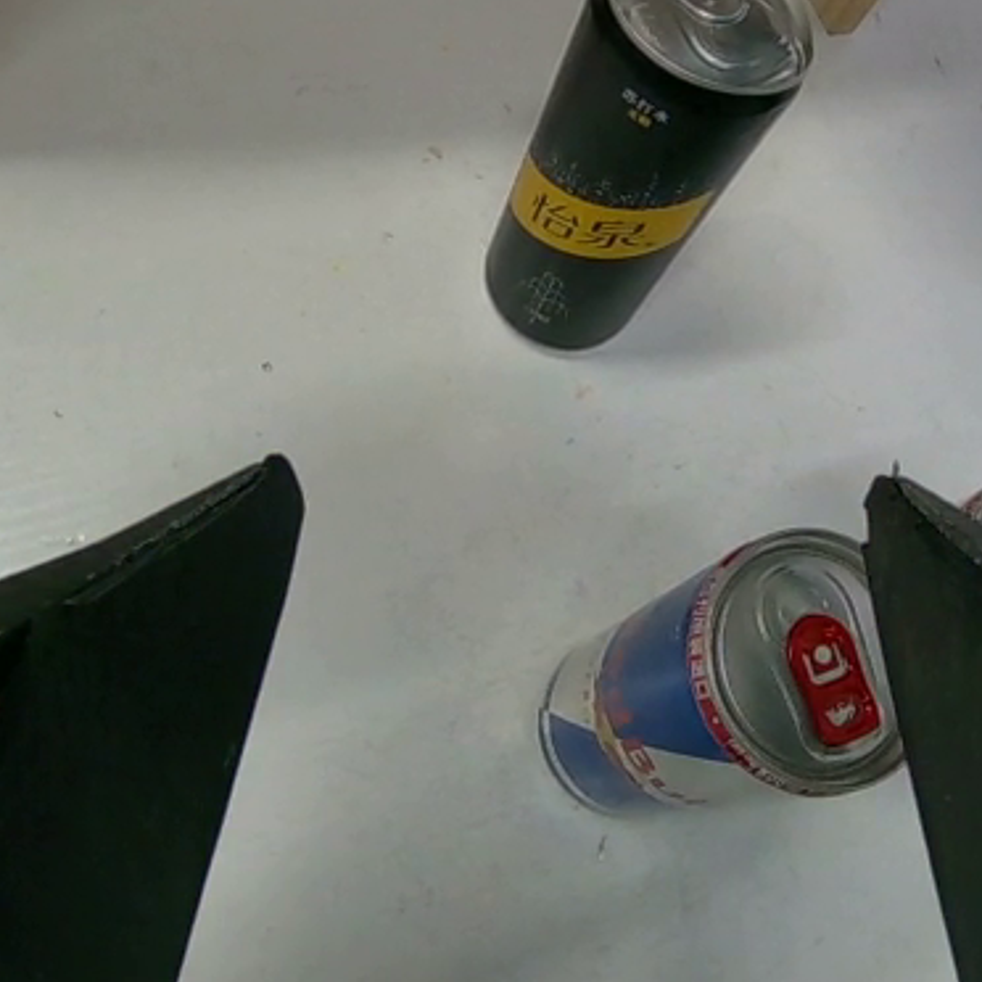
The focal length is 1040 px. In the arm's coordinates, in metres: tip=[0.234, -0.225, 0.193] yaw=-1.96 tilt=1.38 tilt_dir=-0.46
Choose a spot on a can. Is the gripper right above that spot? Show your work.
Can: pixel (685, 62)
Spot straight below the gripper: (389, 701)
Offset right in the image ≈ 0.032 m
Offset up in the image ≈ 0.123 m
Image right, in the arm's axes = (cos(yaw), sin(yaw)) = (cos(-1.96), sin(-1.96)) = (-0.379, -0.925)
Image up, in the arm's axes = (-sin(yaw), cos(yaw)) = (0.925, -0.379)
Move = offset right × image right + offset up × image up = 0.032 × (-0.379, -0.925) + 0.123 × (0.925, -0.379) = (0.102, -0.076) m
New position = tip + move = (0.234, -0.225) + (0.102, -0.076) = (0.336, -0.301) m
Distance to move = √(0.102² + (-0.076)²) = 0.127 m
Lined up (within 0.02 m)? 0.127 ≥ 0.02, so no
